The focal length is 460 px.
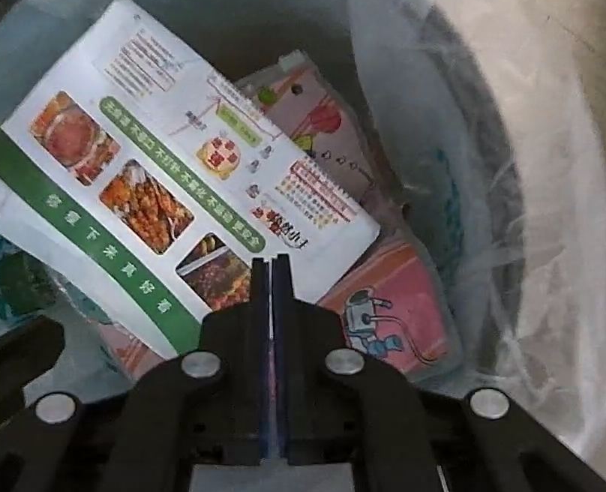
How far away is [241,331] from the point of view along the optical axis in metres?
0.090

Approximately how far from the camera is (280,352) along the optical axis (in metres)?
0.085

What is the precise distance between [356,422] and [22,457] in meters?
0.051

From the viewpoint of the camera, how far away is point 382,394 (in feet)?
0.236

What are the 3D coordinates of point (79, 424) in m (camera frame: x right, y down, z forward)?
(-0.034, 0.030, 0.064)

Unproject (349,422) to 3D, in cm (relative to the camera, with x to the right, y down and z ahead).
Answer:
(0.8, 2.9, 7.2)

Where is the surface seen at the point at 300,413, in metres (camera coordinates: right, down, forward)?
(0.000, 0.028, 0.073)

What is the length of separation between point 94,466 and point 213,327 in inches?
1.51

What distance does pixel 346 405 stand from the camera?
74 millimetres

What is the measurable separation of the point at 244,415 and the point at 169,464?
0.64 inches

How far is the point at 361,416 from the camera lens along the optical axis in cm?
6.8

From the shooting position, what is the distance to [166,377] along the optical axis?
0.072 m

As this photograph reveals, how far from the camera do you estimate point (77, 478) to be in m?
0.061

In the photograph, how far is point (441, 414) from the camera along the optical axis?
0.248 ft

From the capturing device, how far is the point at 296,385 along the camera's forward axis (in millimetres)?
78
